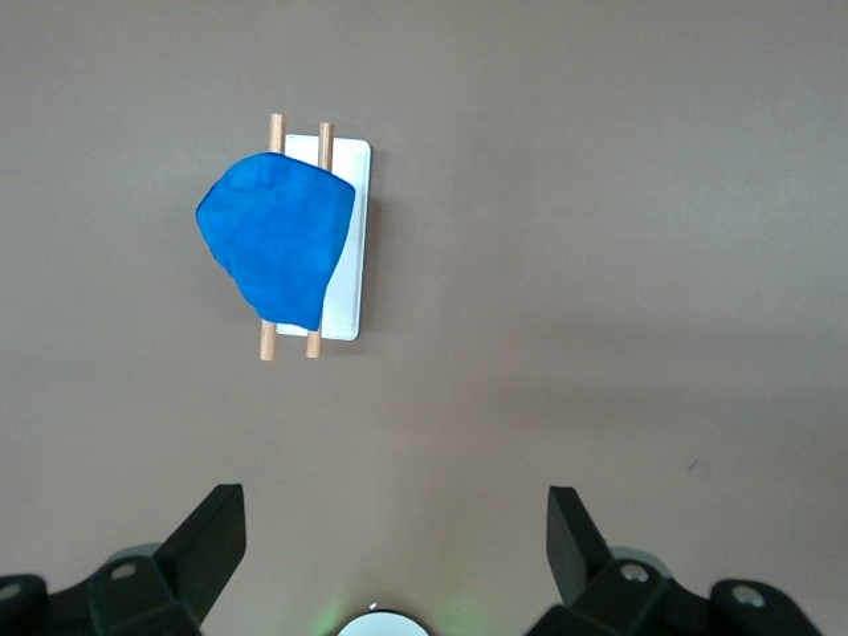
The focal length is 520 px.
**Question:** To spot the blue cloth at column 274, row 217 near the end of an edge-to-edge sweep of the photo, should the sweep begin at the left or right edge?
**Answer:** right

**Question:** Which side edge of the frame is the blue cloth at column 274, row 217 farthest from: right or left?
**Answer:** right

